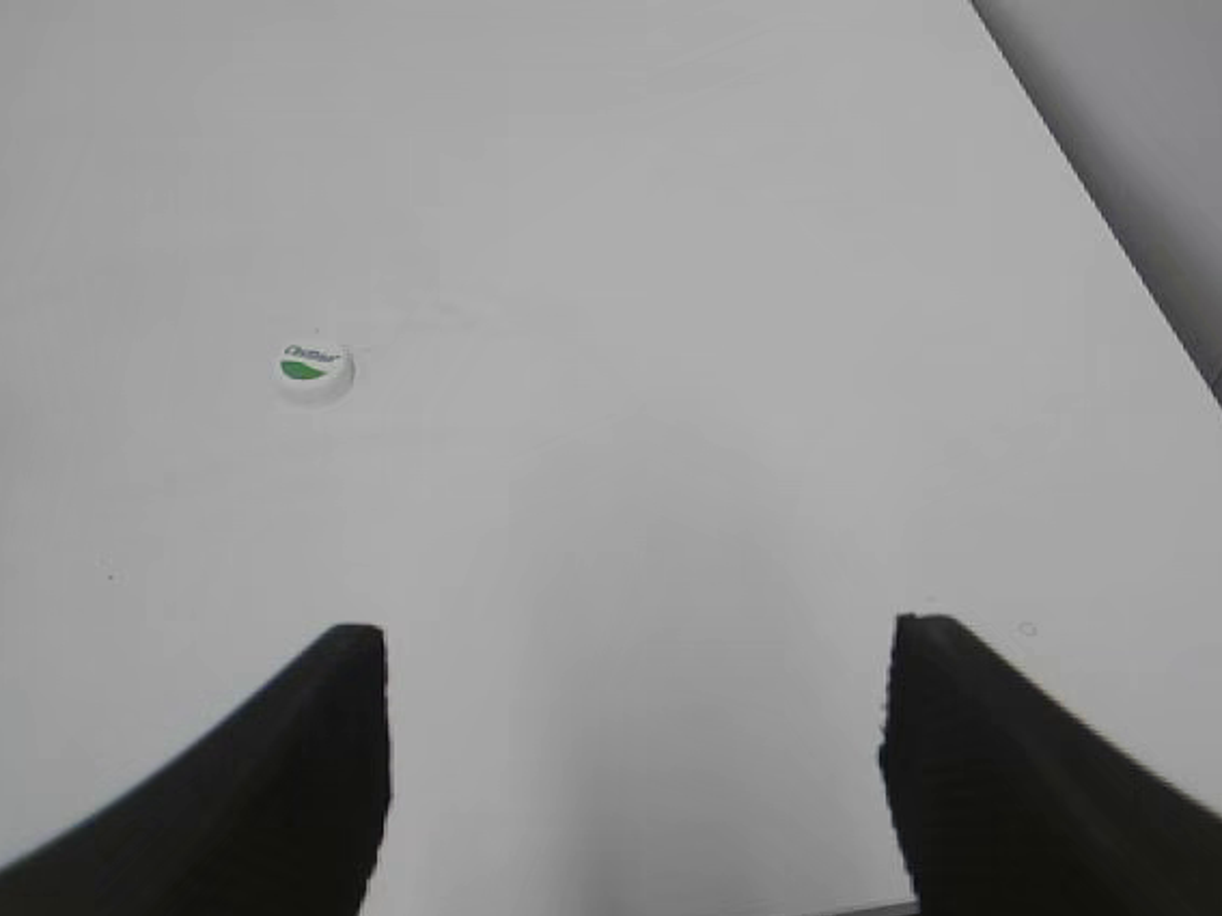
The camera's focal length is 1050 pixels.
Q1. Along the viewing direction, how far away is the white cap?
A1. 44.3 centimetres.

Q2. Determine the physical width of the white cap.
A2. 3.0 centimetres.

